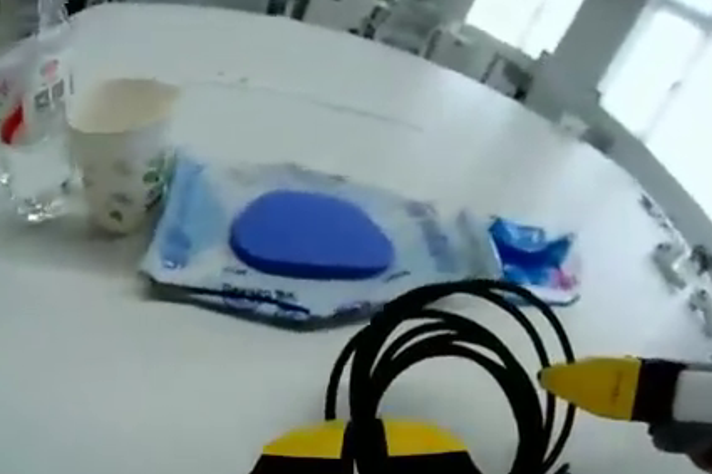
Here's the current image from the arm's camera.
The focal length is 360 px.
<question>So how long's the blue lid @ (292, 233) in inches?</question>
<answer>My estimate is 4.3 inches.</answer>
